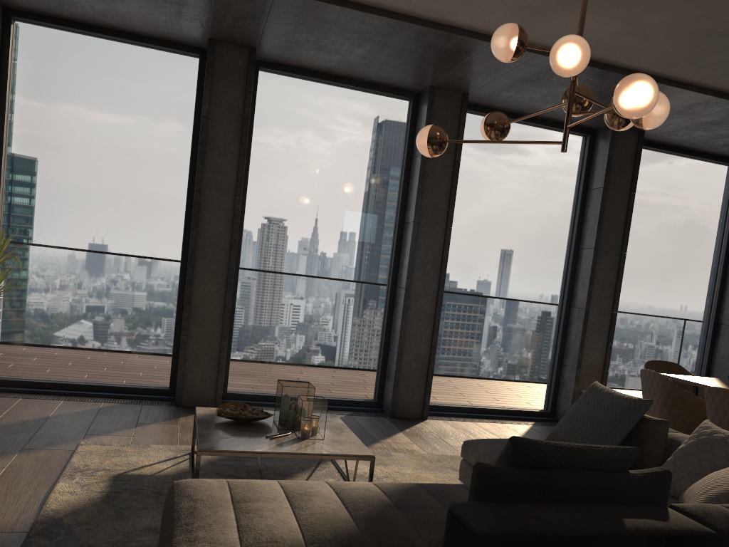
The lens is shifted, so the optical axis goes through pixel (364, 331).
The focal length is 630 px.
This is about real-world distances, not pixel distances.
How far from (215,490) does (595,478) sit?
1418 millimetres

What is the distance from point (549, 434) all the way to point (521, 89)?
3.10 m

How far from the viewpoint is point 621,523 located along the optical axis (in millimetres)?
2008

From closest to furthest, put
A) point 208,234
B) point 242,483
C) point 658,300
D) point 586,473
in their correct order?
point 586,473
point 242,483
point 208,234
point 658,300

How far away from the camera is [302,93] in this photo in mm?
5568

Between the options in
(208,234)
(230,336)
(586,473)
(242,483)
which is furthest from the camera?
(230,336)

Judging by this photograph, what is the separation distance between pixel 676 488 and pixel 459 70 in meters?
3.61

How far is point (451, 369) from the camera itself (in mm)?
6265

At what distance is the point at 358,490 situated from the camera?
2.61m

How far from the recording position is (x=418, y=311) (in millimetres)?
5808

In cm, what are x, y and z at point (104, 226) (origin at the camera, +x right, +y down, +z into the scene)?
(-217, -88, 525)

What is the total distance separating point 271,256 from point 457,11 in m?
2.54

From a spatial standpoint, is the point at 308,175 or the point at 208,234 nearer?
the point at 208,234

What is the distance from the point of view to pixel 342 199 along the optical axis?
577 centimetres

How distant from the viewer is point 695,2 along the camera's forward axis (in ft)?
11.9

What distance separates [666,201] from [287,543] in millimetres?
6170

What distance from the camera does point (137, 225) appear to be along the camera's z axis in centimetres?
532

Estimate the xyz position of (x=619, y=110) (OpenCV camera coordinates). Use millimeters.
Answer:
(1119, -968, 2764)

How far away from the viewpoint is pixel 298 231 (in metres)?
5.69

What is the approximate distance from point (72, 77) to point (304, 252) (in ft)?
7.66

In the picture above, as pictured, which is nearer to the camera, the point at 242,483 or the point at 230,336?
the point at 242,483

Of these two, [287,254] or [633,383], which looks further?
[633,383]

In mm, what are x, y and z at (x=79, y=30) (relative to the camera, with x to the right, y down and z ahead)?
(-2270, -2395, 5006)
